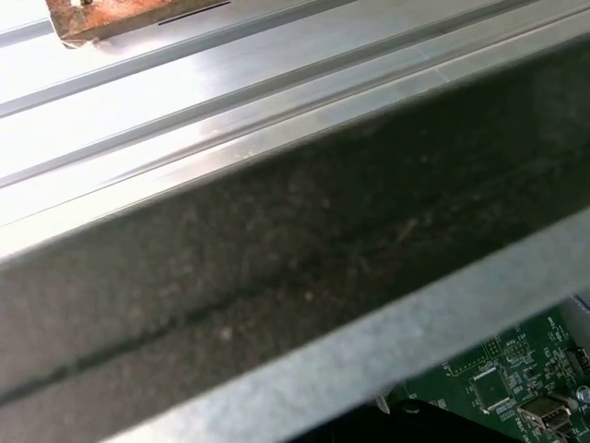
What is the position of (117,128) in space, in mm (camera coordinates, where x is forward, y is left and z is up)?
(198, 97, 53)

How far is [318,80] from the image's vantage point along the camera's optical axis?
0.21 m

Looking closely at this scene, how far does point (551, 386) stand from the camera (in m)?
0.18

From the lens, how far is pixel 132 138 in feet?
0.65

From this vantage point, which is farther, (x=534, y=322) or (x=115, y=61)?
(x=115, y=61)

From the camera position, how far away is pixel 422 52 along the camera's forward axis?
0.719 ft

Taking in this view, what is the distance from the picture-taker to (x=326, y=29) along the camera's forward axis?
0.710ft

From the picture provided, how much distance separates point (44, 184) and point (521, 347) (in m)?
0.26

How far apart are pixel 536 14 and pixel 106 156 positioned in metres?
0.28

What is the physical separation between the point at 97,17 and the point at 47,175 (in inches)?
3.58

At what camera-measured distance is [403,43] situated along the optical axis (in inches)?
8.62

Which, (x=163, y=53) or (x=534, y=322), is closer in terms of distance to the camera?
(x=534, y=322)

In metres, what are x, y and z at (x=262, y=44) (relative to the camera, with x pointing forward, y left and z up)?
(0.212, 0.019, 0.106)

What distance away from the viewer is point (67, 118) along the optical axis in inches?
7.74

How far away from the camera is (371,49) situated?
217 millimetres

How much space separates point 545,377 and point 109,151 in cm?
25.2

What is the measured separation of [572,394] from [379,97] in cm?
18.4

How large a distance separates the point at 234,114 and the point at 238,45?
4.3cm

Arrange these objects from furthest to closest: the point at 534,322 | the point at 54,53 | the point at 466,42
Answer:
the point at 466,42 > the point at 54,53 > the point at 534,322

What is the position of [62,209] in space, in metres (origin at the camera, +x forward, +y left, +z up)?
(0.191, 0.123, 0.008)

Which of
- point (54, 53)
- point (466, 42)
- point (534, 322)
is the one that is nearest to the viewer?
point (534, 322)

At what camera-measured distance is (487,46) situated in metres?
0.23
